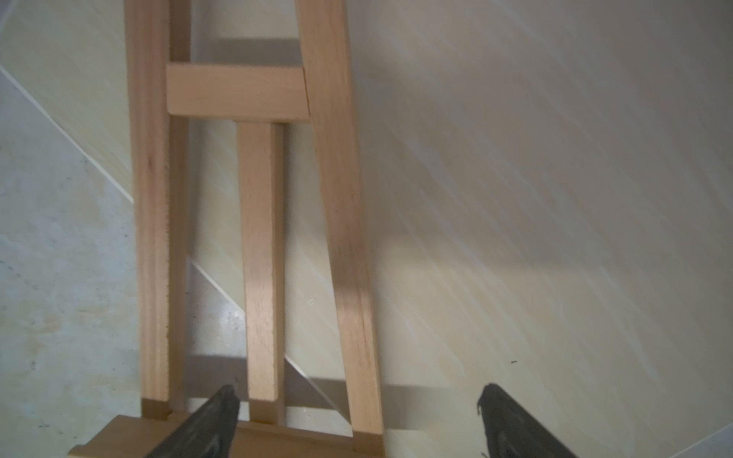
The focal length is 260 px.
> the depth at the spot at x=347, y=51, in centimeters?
about 10.3 centimeters
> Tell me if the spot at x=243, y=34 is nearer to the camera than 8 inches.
yes
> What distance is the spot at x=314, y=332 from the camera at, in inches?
about 6.6 inches
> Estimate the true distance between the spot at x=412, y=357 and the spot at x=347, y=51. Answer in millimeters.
about 161 millimeters
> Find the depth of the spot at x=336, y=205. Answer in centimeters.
about 11.6 centimeters
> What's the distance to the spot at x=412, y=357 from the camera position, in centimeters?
about 16.8 centimeters
